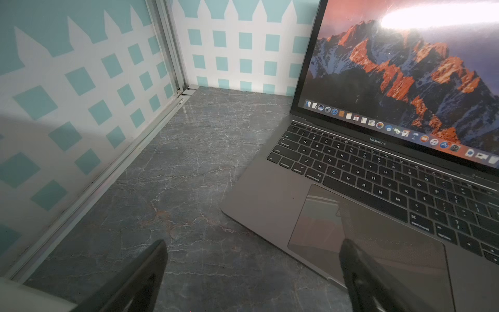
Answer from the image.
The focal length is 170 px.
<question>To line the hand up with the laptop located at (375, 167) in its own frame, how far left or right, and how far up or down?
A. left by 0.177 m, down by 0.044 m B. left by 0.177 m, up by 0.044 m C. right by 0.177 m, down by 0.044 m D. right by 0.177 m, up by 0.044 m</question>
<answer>C</answer>
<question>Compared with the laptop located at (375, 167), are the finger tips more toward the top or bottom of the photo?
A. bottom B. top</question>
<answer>A</answer>
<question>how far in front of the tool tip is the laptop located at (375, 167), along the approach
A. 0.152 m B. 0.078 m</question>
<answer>A</answer>
